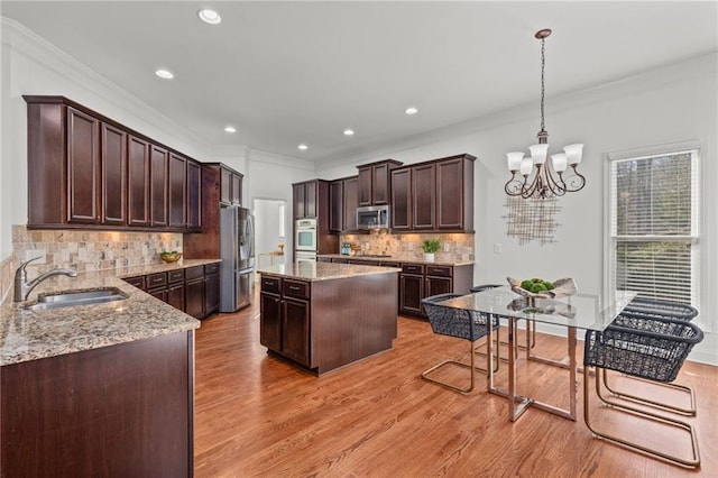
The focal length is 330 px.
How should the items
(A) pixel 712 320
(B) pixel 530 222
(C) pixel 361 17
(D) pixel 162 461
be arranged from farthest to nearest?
1. (B) pixel 530 222
2. (A) pixel 712 320
3. (C) pixel 361 17
4. (D) pixel 162 461

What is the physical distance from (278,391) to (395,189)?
393cm

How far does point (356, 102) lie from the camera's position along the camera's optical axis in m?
4.45

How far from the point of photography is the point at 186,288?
439 cm

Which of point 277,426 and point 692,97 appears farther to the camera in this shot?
point 692,97

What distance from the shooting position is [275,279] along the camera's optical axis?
331 centimetres

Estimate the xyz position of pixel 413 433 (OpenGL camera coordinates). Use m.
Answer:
(0.35, -1.26, -2.14)

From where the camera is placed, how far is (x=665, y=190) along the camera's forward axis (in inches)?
139

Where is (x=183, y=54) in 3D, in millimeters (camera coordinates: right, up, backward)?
(-1702, 1789, -3203)

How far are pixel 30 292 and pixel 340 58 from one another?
312cm

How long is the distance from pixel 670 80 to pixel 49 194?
6.12 m

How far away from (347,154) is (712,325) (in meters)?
6.08

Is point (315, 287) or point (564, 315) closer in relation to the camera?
point (564, 315)

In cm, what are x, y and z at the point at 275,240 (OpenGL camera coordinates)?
(-207, -4, -817)

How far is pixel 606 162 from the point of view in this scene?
12.7 feet

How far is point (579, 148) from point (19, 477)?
3.49m

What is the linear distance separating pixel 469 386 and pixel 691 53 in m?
3.86

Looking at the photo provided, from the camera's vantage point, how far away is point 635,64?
3.41 m

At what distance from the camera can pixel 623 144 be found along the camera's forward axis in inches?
149

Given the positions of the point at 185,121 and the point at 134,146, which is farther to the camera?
the point at 185,121

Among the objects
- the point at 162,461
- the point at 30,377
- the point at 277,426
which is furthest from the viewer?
the point at 277,426

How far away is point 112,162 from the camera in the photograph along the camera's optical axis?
339 centimetres

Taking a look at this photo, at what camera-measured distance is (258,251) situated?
325 inches
